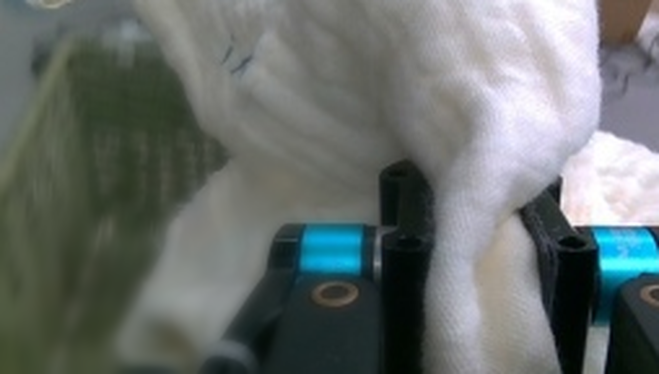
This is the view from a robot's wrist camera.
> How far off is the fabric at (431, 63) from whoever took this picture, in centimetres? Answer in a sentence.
I'd say 9.8cm.
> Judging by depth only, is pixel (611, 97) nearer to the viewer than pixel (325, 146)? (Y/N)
N
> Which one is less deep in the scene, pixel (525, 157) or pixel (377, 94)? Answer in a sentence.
The nearer one is pixel (525, 157).
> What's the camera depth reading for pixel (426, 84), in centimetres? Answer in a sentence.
Pixel (426, 84) sits about 9.8cm away.
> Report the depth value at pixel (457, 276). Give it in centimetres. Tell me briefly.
Maybe 8.2cm.
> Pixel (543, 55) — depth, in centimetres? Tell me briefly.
9.5cm, roughly.
